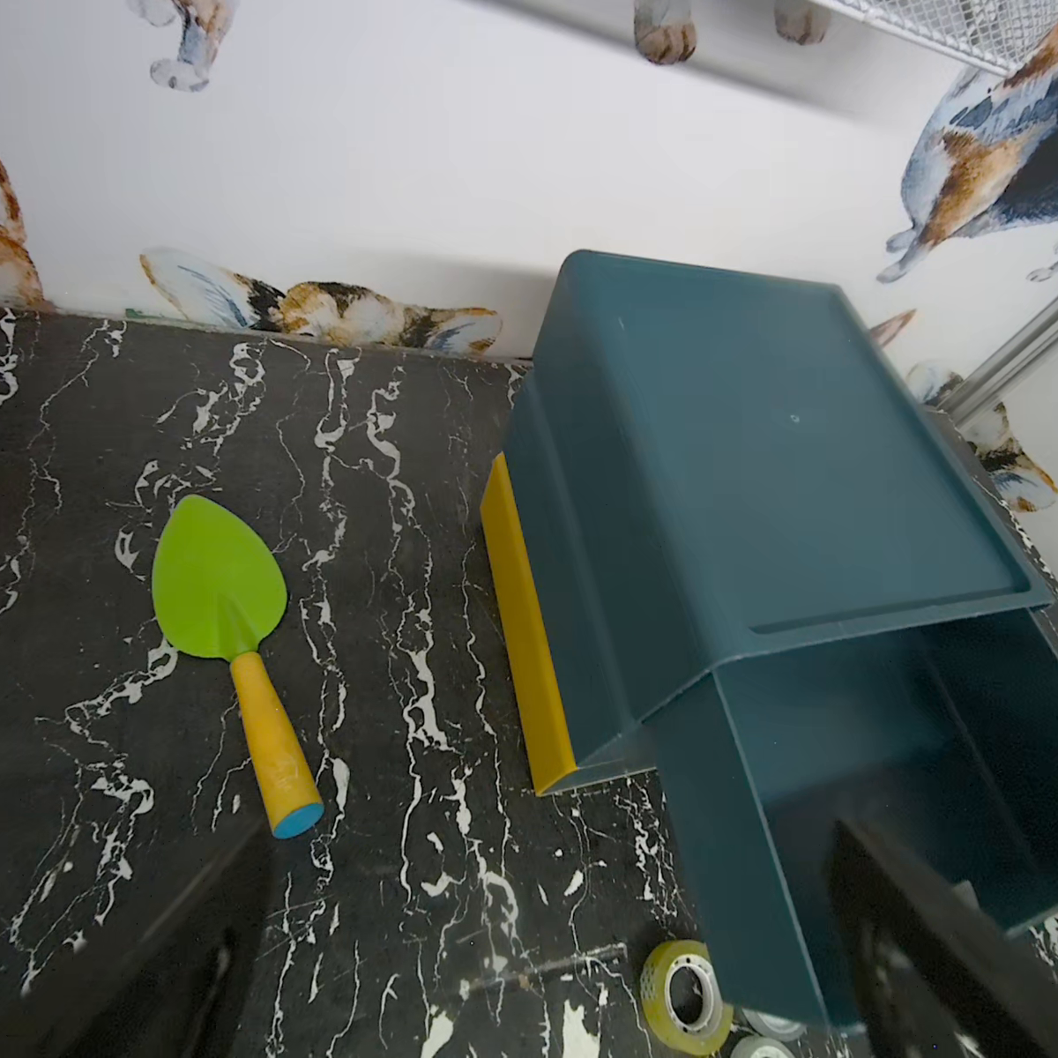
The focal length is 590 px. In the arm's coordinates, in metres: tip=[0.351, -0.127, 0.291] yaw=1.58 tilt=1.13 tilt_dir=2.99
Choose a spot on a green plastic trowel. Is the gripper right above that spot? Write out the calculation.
Green plastic trowel: at (216, 582)
Going straight down, the gripper lands at: (384, 942)
Gap right in the image ~ -0.132 m
Gap up in the image ~ 0.174 m
Image right, in the arm's axes = (cos(yaw), sin(yaw)) = (cos(1.58), sin(1.58)) = (-0.009, 1.000)
Image up, in the arm's axes = (-sin(yaw), cos(yaw)) = (-1.000, -0.009)
Move = gap right * image right + gap up * image up = -0.132 * (-0.009, 1.000) + 0.174 * (-1.000, -0.009) = (-0.173, -0.134) m
Goal = tip + move = (0.351, -0.127) + (-0.173, -0.134) = (0.178, -0.261) m
Length of the move = sqrt((-0.173)**2 + (-0.134)**2) = 0.219 m
Lined up (within 0.02 m)? 0.219 >= 0.02, so no
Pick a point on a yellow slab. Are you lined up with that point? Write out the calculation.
Yellow slab: at (510, 567)
Going straight down, the gripper lands at: (384, 942)
Gap right in the image ~ 0.045 m
Gap up in the image ~ 0.191 m
Image right, in the arm's axes = (cos(yaw), sin(yaw)) = (cos(1.58), sin(1.58)) = (-0.009, 1.000)
Image up, in the arm's axes = (-sin(yaw), cos(yaw)) = (-1.000, -0.009)
Move = gap right * image right + gap up * image up = 0.045 * (-0.009, 1.000) + 0.191 * (-1.000, -0.009) = (-0.191, 0.043) m
Goal = tip + move = (0.351, -0.127) + (-0.191, 0.043) = (0.160, -0.084) m
Length of the move = sqrt((-0.191)**2 + 0.043**2) = 0.196 m
Lined up (within 0.02 m)? 0.196 >= 0.02, so no
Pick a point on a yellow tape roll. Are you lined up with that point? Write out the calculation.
Yellow tape roll: at (681, 957)
Going straight down, the gripper lands at: (384, 942)
Gap right in the image ~ 0.163 m
Gap up in the image ~ -0.006 m
Image right, in the arm's axes = (cos(yaw), sin(yaw)) = (cos(1.58), sin(1.58)) = (-0.009, 1.000)
Image up, in the arm's axes = (-sin(yaw), cos(yaw)) = (-1.000, -0.009)
Move = gap right * image right + gap up * image up = 0.163 * (-0.009, 1.000) + (-0.006) * (-1.000, -0.009) = (0.005, 0.163) m
Goal = tip + move = (0.351, -0.127) + (0.005, 0.163) = (0.356, 0.036) m
Length of the move = sqrt(0.005**2 + 0.163**2) = 0.163 m
Lined up (within 0.02 m)? 0.163 >= 0.02, so no
